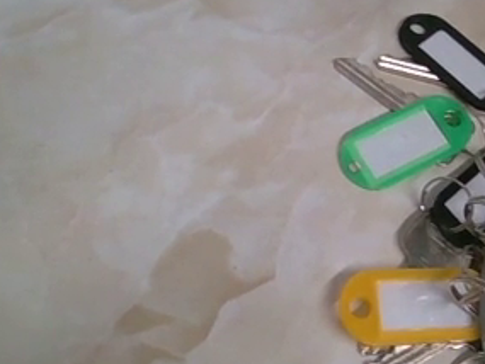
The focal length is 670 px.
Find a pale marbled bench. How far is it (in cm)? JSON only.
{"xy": [39, 26], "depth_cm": 22.0}
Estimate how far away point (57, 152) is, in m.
0.201
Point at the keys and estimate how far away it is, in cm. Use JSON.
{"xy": [368, 80], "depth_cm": 23.4}
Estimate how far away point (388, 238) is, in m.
0.209
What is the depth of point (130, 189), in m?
0.201
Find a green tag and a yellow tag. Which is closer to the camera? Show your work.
Green tag: at (405, 142), depth ≈ 22.2 cm
Yellow tag: at (409, 303), depth ≈ 19.8 cm
Comparison: 19.8 < 22.2
Answer: yellow tag
